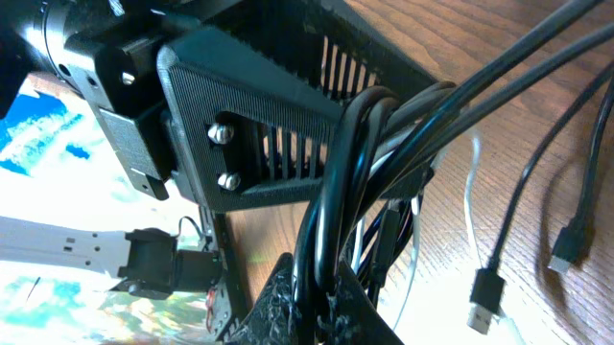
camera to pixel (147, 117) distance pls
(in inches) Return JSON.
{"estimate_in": 3.8}
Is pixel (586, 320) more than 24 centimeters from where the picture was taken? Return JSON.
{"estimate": false}
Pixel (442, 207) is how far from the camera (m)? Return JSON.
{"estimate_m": 0.246}
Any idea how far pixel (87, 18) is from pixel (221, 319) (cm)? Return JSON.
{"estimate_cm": 41.9}
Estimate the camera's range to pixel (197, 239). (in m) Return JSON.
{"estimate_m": 0.588}
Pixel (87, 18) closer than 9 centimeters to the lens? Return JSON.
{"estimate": false}
